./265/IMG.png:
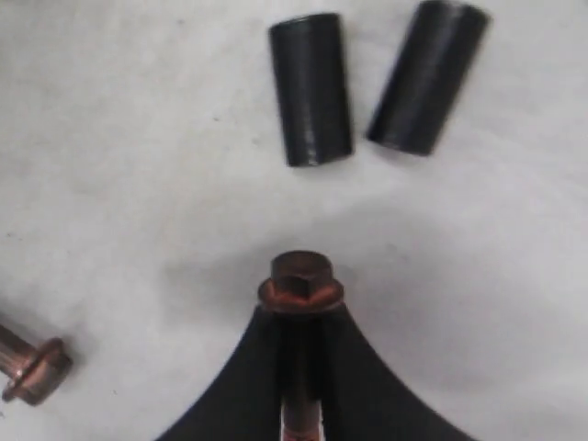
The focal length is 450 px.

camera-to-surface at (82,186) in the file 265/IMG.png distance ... 12.6 centimetres.
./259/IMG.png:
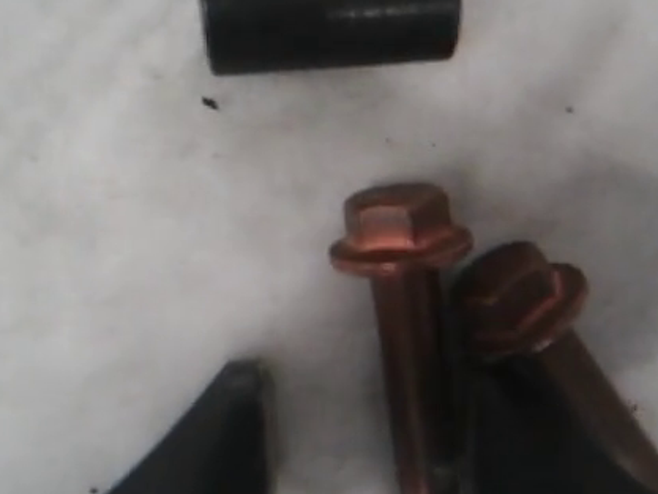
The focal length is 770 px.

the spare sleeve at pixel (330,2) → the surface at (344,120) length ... 2.2 centimetres.
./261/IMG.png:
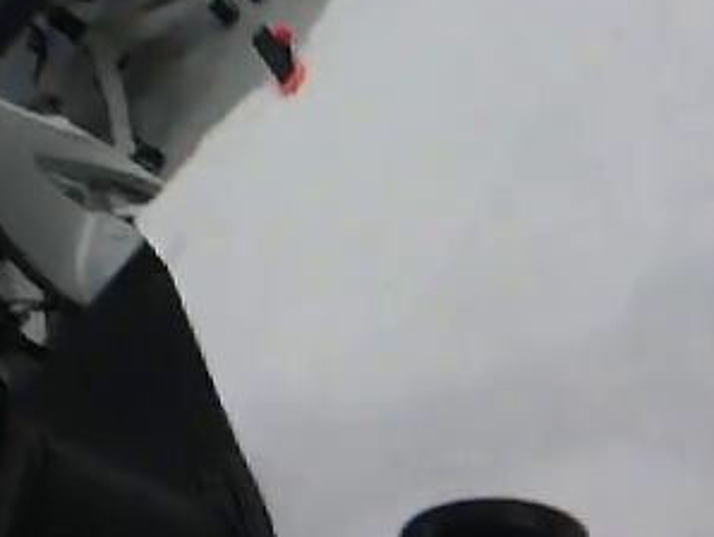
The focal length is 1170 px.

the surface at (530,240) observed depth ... 44.5 centimetres.
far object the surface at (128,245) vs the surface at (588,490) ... The surface at (128,245).
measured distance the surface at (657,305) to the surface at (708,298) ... 1.9 centimetres.
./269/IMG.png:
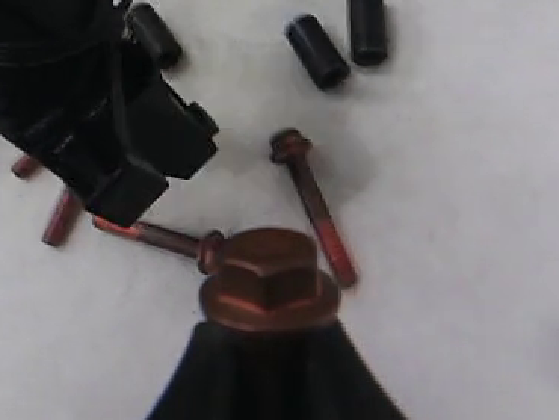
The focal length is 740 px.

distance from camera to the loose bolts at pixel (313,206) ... 32.6 centimetres.
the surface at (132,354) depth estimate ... 33.9 centimetres.
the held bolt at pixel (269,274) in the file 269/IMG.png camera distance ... 9.8 centimetres.
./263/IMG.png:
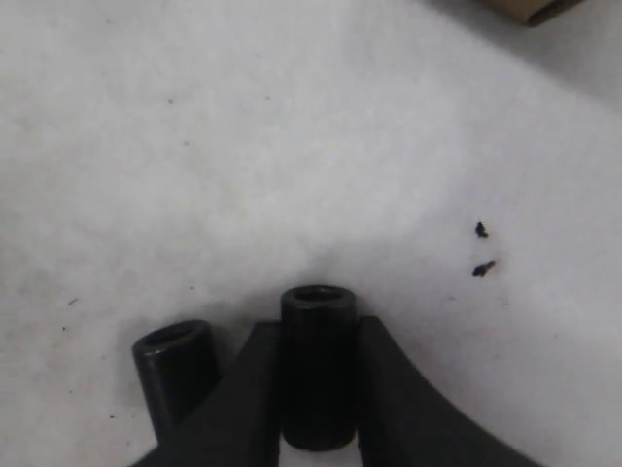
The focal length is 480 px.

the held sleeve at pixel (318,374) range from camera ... 10.3 centimetres.
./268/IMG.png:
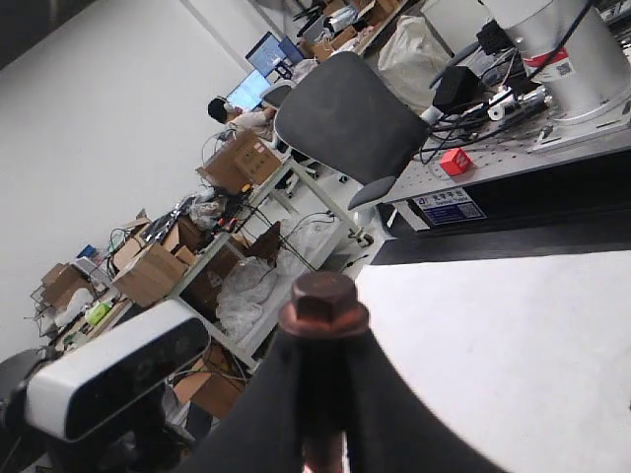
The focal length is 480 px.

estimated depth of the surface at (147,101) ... 441.1 centimetres.
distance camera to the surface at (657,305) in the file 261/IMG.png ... 38.1 centimetres.
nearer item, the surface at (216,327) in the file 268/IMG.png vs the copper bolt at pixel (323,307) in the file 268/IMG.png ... The copper bolt at pixel (323,307) in the file 268/IMG.png.
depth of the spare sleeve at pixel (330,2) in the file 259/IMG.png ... 9.9 centimetres.
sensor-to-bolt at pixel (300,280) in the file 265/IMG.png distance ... 9.7 centimetres.
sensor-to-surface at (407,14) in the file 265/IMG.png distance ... 11.7 centimetres.
